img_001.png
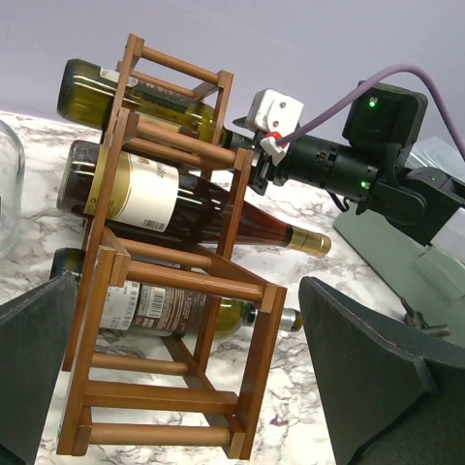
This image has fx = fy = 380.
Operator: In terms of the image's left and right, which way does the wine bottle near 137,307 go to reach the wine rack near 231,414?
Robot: Right.
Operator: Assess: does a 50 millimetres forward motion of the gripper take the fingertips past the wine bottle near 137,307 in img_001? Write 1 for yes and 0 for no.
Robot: 0
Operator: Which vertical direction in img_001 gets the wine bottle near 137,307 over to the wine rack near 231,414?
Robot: Down.
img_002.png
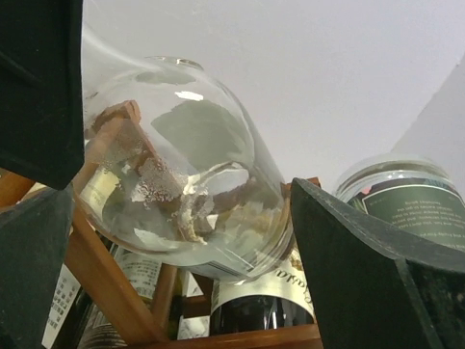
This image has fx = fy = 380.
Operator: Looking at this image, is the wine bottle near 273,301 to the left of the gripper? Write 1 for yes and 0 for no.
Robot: 0
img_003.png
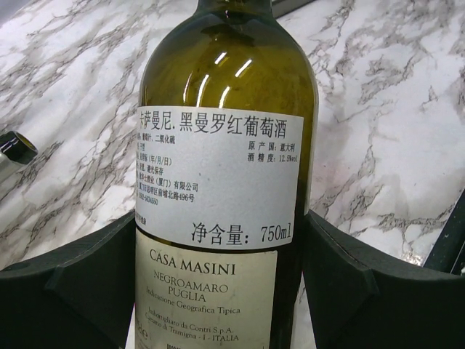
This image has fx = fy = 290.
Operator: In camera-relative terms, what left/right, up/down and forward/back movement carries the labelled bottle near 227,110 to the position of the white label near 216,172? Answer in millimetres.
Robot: 3 millimetres left, 19 millimetres down, 3 millimetres forward.
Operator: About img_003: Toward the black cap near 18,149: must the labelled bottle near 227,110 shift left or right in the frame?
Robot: Left.
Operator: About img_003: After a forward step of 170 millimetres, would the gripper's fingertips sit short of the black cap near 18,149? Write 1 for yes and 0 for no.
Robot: 0
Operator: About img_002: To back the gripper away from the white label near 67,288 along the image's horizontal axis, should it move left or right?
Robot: Right.
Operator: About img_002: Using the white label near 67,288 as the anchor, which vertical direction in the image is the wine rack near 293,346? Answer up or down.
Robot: Down.
